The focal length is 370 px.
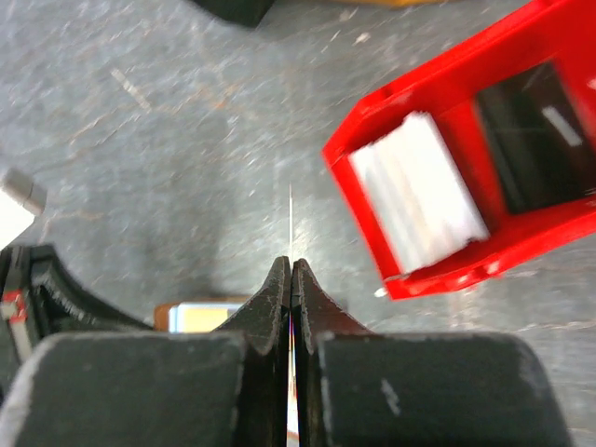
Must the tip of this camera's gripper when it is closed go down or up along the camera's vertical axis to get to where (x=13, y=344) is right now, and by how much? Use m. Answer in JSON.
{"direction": "down", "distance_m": 0.052}

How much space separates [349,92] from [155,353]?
292 mm

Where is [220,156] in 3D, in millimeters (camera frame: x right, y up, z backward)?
(-69, 61, -330)

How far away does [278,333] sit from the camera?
0.08 metres

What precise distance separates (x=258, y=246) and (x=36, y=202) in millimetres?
163

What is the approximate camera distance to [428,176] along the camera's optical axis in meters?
0.22

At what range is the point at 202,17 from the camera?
0.34 m

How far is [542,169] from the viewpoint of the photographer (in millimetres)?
247

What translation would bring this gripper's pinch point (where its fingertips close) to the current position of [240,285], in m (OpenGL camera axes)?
(-0.047, -0.036, -0.171)

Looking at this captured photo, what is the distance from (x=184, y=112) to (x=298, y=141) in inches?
4.66

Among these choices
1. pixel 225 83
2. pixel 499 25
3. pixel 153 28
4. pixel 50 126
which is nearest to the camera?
pixel 499 25

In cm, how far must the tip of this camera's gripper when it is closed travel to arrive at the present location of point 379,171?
11.2

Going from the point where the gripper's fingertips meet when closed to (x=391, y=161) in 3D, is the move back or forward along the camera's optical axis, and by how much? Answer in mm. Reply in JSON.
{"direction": "forward", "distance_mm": 80}

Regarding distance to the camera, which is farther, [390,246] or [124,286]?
[124,286]

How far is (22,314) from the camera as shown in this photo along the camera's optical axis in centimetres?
20.7

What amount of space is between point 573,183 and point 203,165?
0.29m

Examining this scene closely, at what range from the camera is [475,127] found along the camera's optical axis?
0.859 feet

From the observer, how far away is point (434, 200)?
0.22m

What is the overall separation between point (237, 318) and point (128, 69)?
1.198 ft

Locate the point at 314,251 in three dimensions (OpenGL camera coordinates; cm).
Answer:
(1.5, -2.2, -30.1)

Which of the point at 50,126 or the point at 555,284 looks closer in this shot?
the point at 555,284

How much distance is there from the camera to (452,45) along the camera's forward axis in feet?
0.89

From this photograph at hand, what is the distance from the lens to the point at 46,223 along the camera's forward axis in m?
0.40

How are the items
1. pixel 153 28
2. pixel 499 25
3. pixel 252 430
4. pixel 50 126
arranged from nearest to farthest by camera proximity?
pixel 252 430, pixel 499 25, pixel 153 28, pixel 50 126

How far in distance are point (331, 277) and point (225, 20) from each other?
23.5cm

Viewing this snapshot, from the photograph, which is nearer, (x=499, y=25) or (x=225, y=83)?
(x=499, y=25)

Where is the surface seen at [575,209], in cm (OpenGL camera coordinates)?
(15.4, 0.8, -19.9)
